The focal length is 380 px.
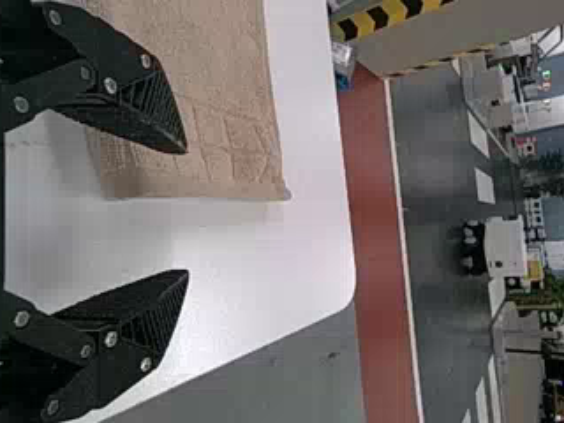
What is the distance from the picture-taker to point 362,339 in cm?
215.0

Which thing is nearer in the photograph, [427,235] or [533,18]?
[533,18]

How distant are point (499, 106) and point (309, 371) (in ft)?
23.83

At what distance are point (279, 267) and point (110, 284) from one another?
0.472 ft

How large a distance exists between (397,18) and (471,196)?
13.866ft

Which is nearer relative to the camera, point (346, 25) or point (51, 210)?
point (51, 210)

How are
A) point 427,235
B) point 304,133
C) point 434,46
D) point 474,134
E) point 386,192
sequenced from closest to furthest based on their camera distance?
1. point 304,133
2. point 434,46
3. point 386,192
4. point 427,235
5. point 474,134

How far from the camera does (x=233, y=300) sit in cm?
28.4

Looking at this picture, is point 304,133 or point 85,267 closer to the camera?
point 85,267

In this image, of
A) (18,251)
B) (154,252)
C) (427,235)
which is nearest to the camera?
(18,251)

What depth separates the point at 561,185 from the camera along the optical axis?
11.84 m

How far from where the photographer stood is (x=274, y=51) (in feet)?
1.20

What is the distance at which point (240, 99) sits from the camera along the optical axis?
300 millimetres

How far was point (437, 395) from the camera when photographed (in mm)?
3144

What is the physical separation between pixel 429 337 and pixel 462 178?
277.3 centimetres

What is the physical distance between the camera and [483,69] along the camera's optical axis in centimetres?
614.4

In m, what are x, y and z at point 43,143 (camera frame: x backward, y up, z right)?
(-0.202, 0.034, -0.117)

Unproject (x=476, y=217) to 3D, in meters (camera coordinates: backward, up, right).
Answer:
(-5.579, -0.096, 2.993)

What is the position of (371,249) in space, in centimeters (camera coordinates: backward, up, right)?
(-237.4, -23.9, 56.5)

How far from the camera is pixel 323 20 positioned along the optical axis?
452 mm

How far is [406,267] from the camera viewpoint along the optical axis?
2.86 metres

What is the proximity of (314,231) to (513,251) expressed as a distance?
4.66 meters

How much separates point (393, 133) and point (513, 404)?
19.090 ft
